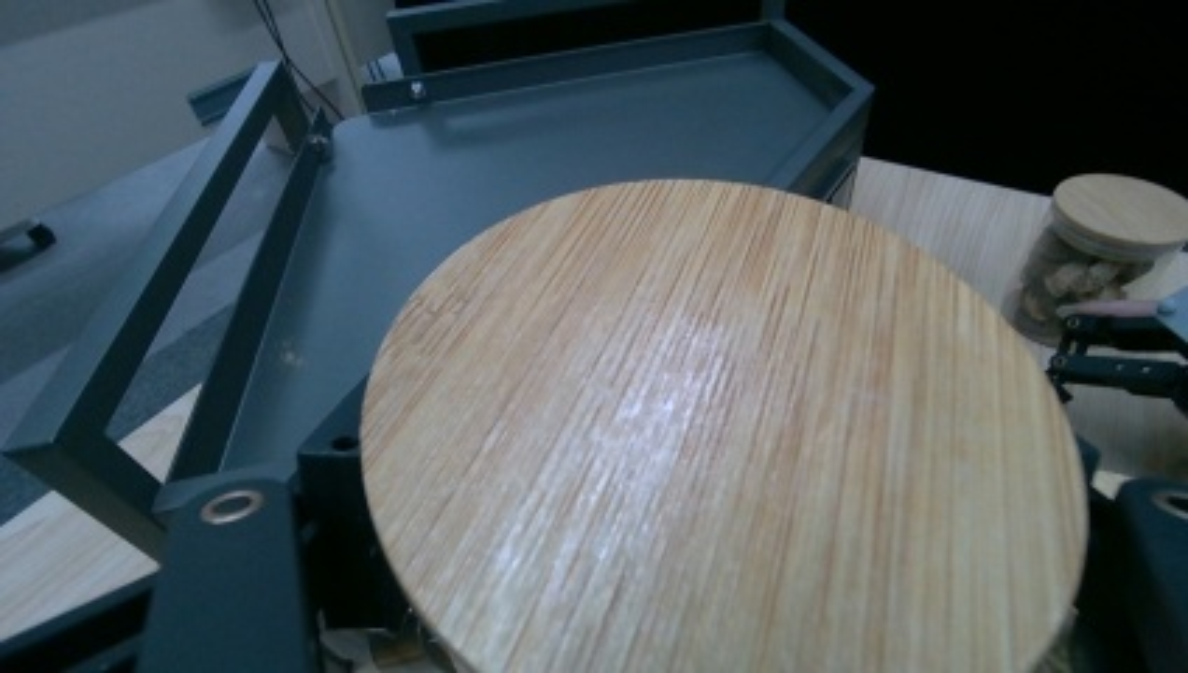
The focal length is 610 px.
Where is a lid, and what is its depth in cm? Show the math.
Pixel: (721, 433)
Endpoints: (362, 426), (1068, 426)
Size in pixels = 1068 − 362 = 706 px
Actual size ≈ 8.1 cm
Depth = focal length × actual size / size in pixels = 610 × 8.1 / 706 = 7.0 cm
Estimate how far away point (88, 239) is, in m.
1.670
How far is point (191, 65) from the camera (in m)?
1.212
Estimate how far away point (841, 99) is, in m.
0.327
